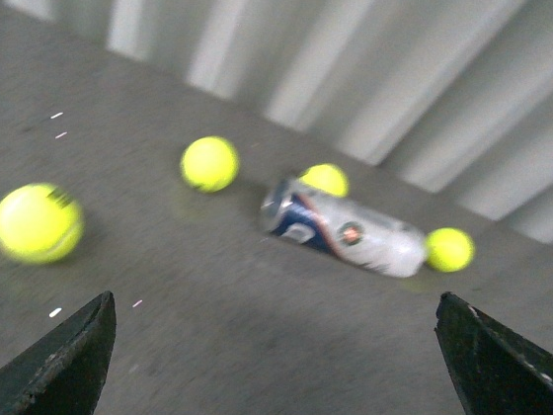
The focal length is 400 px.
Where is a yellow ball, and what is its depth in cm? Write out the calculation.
Pixel: (38, 218)
Edges: (37, 184), (37, 263)
Apparent size = 263 − 184 = 79 px
True size ≈ 6.5 cm
Depth = focal length × true size ÷ apparent size = 400 × 6.5 ÷ 79 = 32.9 cm
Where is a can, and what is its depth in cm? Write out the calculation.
Pixel: (385, 245)
Edges: (264, 199), (425, 259)
Apparent size = √((425 − 264)² + (259 − 199)²) = 172 px
True size ≈ 21.9 cm
Depth = focal length × true size ÷ apparent size = 400 × 21.9 ÷ 172 = 50.9 cm
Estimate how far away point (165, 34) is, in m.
0.610
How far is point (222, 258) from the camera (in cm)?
44.0
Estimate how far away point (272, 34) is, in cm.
59.5
